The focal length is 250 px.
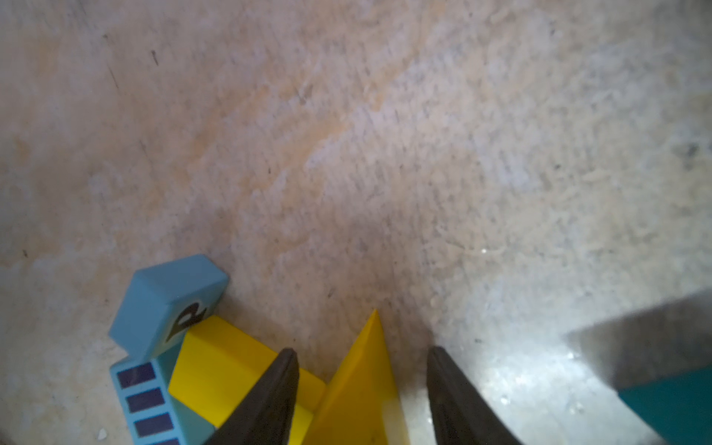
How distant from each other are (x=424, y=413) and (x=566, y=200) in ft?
0.30

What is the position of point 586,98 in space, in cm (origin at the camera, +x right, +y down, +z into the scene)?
(7.4, -3.7, 8.1)

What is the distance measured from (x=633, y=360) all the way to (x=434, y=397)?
0.221ft

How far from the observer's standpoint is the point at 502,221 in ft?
0.29

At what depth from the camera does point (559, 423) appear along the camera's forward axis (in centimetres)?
9.0

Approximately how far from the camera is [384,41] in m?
0.09

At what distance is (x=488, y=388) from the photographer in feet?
0.31

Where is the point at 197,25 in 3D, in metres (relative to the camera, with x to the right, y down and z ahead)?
(-0.070, -0.078, 0.108)

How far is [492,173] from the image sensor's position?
0.290 ft

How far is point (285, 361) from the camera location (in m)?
0.09

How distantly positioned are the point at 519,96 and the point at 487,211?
38mm

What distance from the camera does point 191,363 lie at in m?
0.10

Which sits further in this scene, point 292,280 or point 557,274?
point 292,280

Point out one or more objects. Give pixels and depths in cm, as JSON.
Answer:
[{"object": "chunky yellow block", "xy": [223, 366], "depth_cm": 9.9}, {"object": "yellow wedge", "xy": [362, 385], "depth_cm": 7.6}]

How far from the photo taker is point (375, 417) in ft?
0.24

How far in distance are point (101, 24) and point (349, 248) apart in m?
0.15
